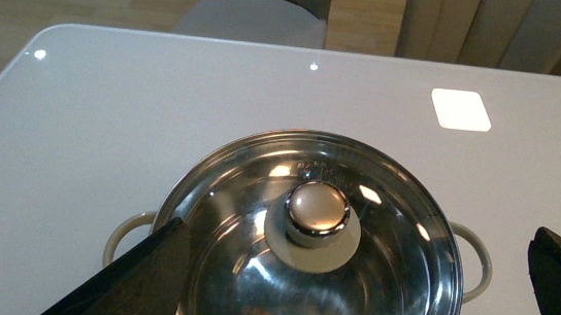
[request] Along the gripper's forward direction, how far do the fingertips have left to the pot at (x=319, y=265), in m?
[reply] 0.125 m
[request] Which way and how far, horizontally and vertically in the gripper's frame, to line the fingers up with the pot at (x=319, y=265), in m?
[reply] left by 0.009 m, down by 0.138 m
